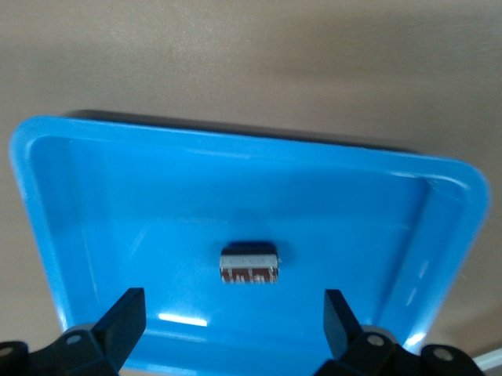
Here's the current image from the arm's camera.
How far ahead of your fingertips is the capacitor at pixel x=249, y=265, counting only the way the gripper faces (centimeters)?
8.5 cm ahead.
